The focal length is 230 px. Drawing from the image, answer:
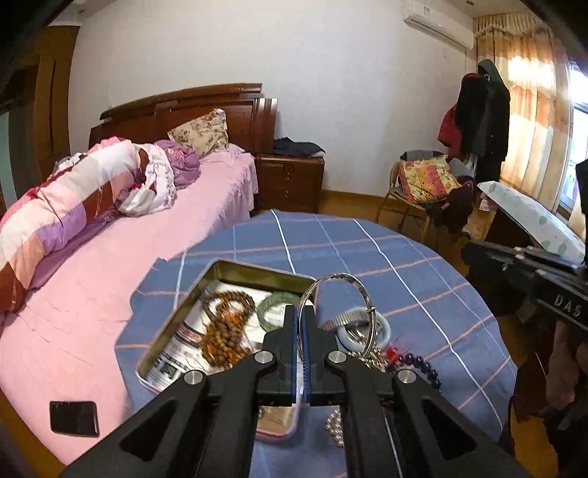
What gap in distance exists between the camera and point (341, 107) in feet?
5.616

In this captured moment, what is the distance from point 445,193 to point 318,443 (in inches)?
59.97

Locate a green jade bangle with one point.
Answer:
[274,307]

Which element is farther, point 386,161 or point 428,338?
point 386,161

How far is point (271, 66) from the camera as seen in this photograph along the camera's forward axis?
4.773 ft

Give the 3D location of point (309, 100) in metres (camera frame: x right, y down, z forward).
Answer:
(0.121, -1.361, 1.671)

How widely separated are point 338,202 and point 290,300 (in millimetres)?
1984

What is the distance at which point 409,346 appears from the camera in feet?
0.857

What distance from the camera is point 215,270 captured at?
0.310m

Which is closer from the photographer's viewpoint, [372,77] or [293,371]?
[293,371]

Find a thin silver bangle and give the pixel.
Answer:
[340, 291]

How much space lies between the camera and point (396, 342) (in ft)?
0.875

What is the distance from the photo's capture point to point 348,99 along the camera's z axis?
1666 millimetres

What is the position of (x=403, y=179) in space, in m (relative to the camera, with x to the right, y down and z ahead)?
(0.745, -0.517, 1.393)

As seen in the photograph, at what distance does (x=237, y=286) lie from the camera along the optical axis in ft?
1.057

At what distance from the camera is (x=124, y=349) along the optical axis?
203 millimetres

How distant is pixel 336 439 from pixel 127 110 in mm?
2614

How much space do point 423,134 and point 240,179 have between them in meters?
1.896

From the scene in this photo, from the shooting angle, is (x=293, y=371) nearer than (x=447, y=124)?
Yes

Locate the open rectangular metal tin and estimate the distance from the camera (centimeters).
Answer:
[254, 272], 30.5 centimeters
